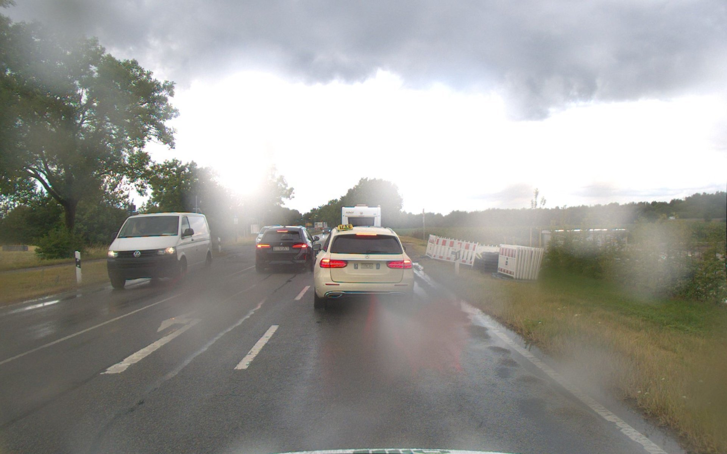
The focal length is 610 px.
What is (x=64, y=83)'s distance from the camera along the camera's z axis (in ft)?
108

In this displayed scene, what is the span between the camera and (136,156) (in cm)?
4020

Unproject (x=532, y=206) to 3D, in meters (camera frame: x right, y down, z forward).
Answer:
(9.11, -0.90, 34.18)

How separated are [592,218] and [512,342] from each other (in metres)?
13.1

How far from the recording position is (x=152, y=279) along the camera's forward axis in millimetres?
16314

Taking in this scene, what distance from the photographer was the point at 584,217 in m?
19.8

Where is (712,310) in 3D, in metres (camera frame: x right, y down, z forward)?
(6.67, 1.62, 11.87)

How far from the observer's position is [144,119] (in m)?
33.8

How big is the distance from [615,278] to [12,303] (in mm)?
15311

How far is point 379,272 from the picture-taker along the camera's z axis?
10.4m

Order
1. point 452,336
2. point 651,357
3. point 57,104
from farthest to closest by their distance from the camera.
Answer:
point 57,104
point 452,336
point 651,357

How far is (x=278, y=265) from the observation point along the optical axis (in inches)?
752

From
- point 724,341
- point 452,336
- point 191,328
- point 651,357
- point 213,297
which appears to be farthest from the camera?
point 213,297

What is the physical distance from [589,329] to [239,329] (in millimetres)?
4953

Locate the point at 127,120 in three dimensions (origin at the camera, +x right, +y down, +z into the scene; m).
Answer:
(-14.53, -5.87, 36.76)

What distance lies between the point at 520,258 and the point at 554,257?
11.0 feet

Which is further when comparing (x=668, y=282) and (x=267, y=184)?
(x=267, y=184)

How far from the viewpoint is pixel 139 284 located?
53.7ft

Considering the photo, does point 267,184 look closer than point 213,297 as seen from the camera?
No

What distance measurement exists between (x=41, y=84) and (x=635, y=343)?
104 feet

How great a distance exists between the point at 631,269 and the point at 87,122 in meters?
31.9

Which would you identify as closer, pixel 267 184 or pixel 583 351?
pixel 583 351

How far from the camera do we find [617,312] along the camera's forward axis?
12.0m
